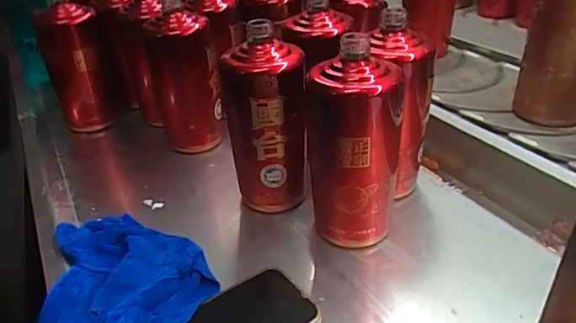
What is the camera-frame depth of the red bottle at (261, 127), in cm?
49.9
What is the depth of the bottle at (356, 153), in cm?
44.5
